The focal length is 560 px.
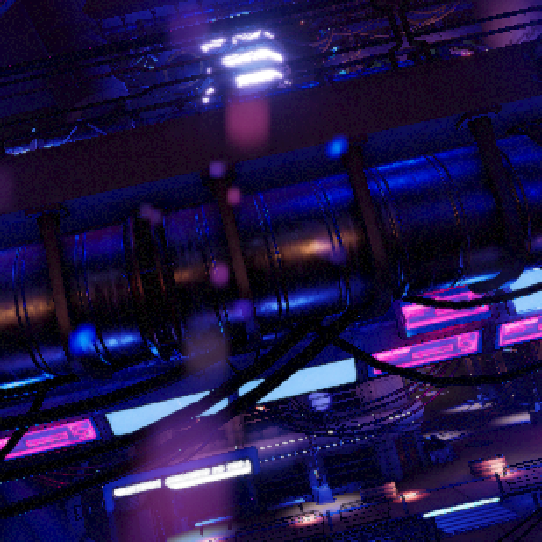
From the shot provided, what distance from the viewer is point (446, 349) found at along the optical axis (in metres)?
22.4

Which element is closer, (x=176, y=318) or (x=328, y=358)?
(x=176, y=318)

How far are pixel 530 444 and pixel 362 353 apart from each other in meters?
40.8

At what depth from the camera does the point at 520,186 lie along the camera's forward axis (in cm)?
652

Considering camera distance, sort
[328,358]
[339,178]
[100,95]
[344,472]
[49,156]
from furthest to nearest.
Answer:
[100,95], [344,472], [328,358], [339,178], [49,156]

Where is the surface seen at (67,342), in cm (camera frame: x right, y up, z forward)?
(-220, -75, 595)

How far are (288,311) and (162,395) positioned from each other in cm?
1558

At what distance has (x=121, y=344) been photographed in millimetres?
6406

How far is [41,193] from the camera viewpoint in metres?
5.95

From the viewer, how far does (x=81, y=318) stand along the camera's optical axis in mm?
6150

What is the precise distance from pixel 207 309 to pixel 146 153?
6.17ft

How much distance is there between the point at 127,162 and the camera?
605 centimetres

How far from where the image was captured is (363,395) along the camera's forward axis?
41629mm

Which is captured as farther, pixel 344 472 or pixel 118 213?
pixel 344 472

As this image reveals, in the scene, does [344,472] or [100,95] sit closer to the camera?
[344,472]

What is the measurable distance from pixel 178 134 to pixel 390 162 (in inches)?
104

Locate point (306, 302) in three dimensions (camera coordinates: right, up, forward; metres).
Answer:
(0.38, -0.34, 6.57)

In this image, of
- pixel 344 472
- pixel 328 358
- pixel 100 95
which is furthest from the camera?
pixel 100 95

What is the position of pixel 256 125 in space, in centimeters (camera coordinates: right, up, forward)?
(-17, 165, 617)

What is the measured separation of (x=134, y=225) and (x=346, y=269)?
97.4 inches

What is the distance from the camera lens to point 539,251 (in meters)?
6.81

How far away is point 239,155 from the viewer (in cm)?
611

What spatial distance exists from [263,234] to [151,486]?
1554 centimetres
